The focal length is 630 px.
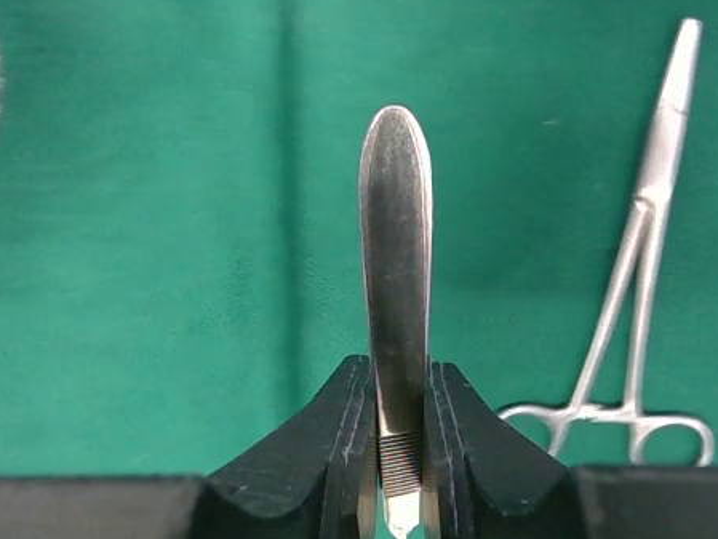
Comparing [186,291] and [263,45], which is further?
[186,291]

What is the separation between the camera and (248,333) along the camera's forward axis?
190mm

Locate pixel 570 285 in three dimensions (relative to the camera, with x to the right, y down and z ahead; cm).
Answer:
(5.8, 0.4, 17.0)

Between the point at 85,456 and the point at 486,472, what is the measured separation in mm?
188

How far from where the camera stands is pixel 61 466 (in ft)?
0.743

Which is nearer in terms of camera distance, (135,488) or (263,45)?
(135,488)

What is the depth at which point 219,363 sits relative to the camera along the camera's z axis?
7.76 inches

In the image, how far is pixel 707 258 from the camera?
16.1 cm

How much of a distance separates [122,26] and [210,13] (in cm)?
2.2

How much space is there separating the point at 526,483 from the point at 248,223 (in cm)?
12.0

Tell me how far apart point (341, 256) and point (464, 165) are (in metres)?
0.042

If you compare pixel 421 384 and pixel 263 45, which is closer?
pixel 421 384

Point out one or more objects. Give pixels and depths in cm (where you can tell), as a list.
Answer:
- ring-handled forceps (635, 287)
- thin steel tweezers (395, 224): 10.6 cm

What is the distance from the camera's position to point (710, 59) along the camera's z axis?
0.140 metres

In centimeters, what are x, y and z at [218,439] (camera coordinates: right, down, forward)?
(-4.6, 5.6, 21.1)

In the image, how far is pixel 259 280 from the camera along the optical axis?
18.2 centimetres

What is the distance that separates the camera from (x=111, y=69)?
161 mm

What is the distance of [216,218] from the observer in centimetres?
17.5
